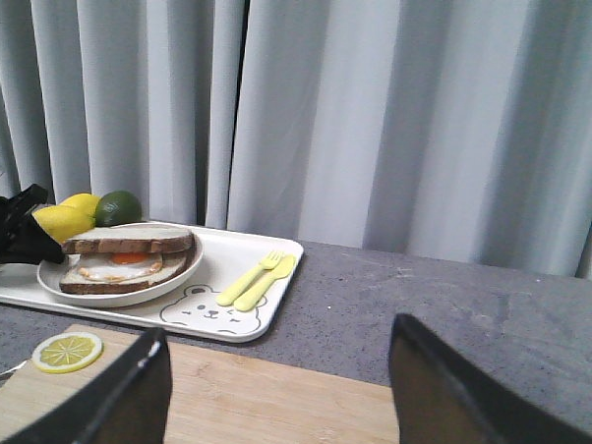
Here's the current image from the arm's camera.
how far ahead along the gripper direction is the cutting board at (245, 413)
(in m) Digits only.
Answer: 0.213
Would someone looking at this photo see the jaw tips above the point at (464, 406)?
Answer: yes
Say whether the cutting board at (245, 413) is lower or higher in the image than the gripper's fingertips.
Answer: lower
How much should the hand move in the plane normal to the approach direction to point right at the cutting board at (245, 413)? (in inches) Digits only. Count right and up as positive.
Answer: [-1.1, -8.1]
